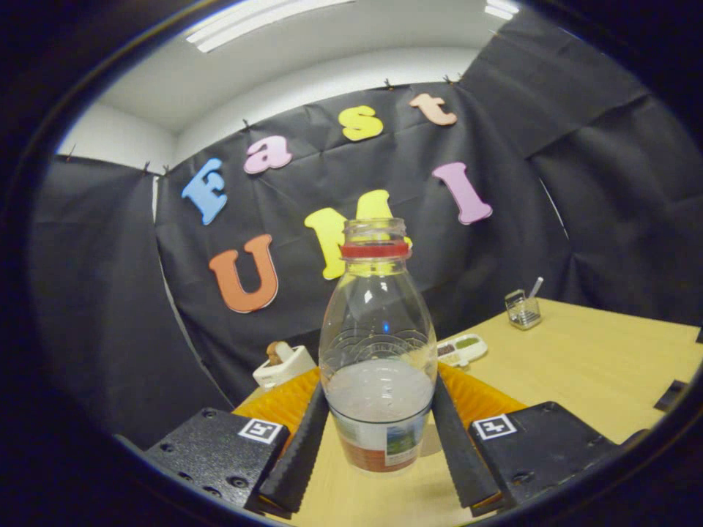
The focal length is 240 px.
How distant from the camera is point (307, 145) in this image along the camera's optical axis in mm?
977

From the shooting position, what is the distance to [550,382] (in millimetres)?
251

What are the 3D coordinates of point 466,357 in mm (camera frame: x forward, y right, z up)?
(479, 268, -255)

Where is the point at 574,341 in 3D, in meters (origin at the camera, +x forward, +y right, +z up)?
(0.316, 0.469, -0.188)

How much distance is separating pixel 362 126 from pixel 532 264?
105.5 cm

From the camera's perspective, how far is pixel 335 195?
92.5 cm

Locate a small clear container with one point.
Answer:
(523, 310)

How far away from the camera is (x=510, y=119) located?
781 millimetres

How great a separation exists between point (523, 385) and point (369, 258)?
427 mm

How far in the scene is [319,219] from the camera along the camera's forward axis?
0.908 metres

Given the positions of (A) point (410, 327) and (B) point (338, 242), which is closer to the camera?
(A) point (410, 327)

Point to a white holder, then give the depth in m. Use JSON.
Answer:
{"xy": [286, 365], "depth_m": 0.542}

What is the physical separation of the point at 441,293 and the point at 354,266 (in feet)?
2.560

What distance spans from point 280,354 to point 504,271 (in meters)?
0.868

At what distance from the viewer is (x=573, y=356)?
0.902 ft

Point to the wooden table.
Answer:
(583,365)

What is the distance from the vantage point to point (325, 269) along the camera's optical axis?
867 millimetres

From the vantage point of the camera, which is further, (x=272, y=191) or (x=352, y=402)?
(x=272, y=191)

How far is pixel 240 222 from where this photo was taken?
94.2 cm

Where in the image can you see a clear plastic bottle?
[378,344]

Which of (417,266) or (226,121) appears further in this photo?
(226,121)
